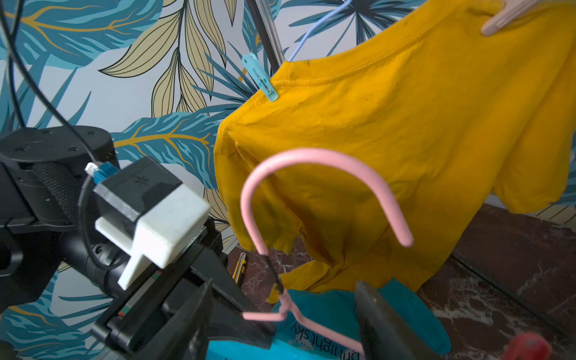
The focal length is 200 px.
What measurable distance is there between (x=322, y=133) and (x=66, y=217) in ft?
0.839

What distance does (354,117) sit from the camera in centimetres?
24.8

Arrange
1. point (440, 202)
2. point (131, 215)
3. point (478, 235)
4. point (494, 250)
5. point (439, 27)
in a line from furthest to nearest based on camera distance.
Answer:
point (478, 235)
point (494, 250)
point (440, 202)
point (439, 27)
point (131, 215)

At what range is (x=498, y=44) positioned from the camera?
7.97 inches

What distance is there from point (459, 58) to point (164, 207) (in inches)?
11.69

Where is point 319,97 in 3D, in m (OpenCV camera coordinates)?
(0.043, -0.089, 0.240)

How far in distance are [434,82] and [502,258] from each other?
0.452 meters

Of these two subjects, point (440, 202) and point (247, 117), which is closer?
point (247, 117)

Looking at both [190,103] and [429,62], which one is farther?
[190,103]

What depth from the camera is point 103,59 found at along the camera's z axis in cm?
44.0

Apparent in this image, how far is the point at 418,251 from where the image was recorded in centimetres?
43.6

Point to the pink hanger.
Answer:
[311, 156]

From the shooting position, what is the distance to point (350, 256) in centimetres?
49.6

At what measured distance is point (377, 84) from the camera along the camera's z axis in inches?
8.91

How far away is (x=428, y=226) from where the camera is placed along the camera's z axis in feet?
1.308

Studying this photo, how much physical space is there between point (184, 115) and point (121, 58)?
0.171 metres

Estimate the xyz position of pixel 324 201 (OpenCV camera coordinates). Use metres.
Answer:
(0.077, 0.041, 0.371)

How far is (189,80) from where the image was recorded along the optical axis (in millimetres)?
562
